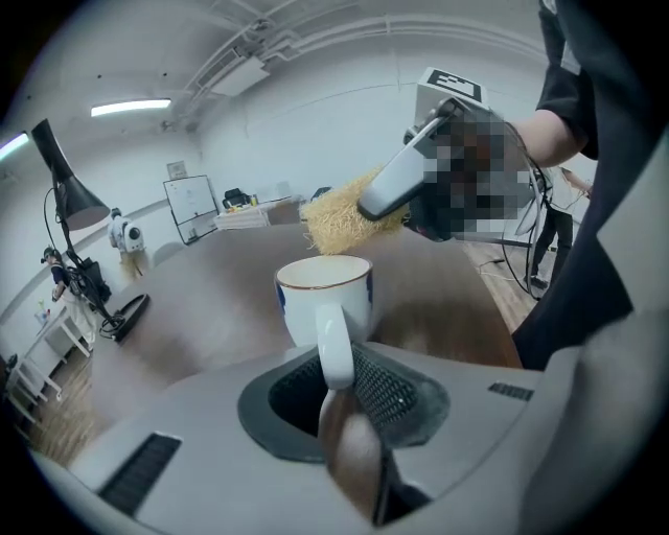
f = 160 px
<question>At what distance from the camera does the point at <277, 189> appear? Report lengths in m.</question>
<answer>Looks like 2.09 m.</answer>
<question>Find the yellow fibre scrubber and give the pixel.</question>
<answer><340, 222></answer>
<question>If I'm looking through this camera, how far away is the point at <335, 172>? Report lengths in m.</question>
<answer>Looks like 2.17 m.</answer>
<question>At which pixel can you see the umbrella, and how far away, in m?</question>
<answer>I'd need a view that shows the umbrella, and this one doesn't.</answer>
